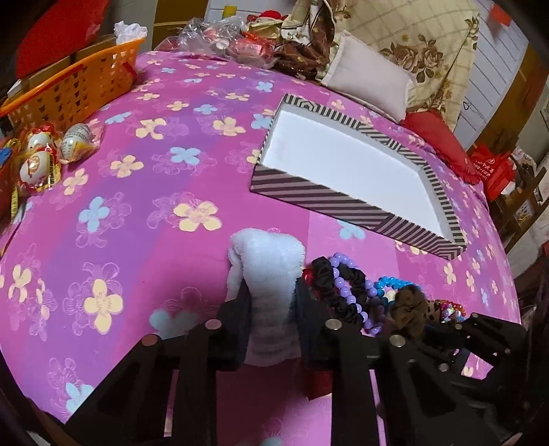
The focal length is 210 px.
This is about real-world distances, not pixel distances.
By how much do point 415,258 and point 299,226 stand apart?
6.54 inches

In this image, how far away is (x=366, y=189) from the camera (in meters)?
0.270

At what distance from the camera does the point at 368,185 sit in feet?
0.913

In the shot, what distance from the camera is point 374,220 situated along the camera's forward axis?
0.211 m

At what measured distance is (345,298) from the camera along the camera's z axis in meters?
0.155

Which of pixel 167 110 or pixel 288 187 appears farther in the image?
pixel 167 110

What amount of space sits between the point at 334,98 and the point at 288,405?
0.649 meters

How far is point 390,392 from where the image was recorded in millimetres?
46

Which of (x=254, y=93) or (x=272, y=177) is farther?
(x=254, y=93)

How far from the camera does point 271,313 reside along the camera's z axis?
0.103 m

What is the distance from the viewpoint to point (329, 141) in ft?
1.038

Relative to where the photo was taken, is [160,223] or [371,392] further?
[160,223]

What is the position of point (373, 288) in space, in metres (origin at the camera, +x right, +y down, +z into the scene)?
(0.092, 0.054, 0.177)

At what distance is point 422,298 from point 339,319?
0.066 metres

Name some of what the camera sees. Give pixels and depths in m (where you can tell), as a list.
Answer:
- orange basket [68, 89]
- pink flowered cloth [154, 192]: 0.181 m
- fluffy white scrunchie [267, 260]: 0.110 m
- striped box [316, 196]: 0.200 m

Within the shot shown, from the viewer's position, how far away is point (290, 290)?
10.9 centimetres

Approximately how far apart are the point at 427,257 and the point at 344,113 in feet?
1.266

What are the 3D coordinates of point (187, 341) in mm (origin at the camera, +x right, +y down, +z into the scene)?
(-33, 42, 67)
